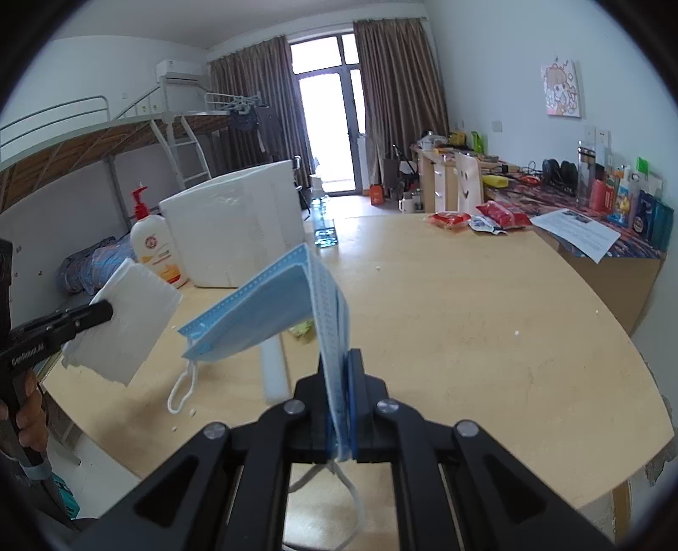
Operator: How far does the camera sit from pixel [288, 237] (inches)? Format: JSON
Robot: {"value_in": 16.6}
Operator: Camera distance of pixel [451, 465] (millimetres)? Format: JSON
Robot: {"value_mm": 58}
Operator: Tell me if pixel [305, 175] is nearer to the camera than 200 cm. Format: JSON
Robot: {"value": false}
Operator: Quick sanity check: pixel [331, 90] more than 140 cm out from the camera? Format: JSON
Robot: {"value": true}
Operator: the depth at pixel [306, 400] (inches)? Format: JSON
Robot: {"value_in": 3.3}
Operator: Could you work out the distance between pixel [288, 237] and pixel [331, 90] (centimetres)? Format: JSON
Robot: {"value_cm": 374.3}
